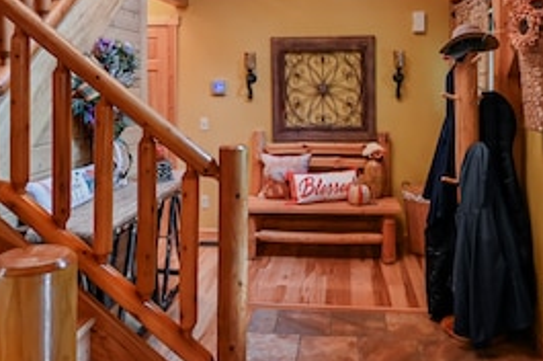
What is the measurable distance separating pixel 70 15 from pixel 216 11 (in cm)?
223

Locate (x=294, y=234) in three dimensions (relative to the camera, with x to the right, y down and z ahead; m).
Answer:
(0.20, 0.40, 4.44)

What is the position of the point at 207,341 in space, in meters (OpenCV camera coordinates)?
(-0.33, 0.84, 3.13)

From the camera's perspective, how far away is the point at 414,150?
4.70 metres

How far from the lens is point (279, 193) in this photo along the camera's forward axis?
15.1 ft

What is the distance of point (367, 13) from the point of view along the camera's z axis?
14.9 ft

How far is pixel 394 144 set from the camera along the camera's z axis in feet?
15.4

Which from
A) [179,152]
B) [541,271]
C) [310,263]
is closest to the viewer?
[179,152]

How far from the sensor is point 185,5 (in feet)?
15.4

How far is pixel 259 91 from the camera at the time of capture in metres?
4.80

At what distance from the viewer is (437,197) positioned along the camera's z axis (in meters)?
3.28

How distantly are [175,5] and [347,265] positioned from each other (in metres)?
2.69

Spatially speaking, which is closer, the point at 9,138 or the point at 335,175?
the point at 9,138

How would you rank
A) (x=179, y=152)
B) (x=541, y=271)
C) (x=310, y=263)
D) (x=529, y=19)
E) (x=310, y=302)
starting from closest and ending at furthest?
(x=179, y=152) → (x=529, y=19) → (x=541, y=271) → (x=310, y=302) → (x=310, y=263)

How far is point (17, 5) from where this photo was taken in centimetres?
194

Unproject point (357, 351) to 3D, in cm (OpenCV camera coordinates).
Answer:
(48, 89, 307)

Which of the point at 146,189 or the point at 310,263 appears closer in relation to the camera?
the point at 146,189

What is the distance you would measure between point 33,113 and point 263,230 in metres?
2.42

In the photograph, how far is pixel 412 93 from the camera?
15.2ft

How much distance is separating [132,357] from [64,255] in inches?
58.2

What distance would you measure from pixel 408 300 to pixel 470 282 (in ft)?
2.56

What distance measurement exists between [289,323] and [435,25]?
279 centimetres

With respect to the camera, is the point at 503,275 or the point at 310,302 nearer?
the point at 503,275
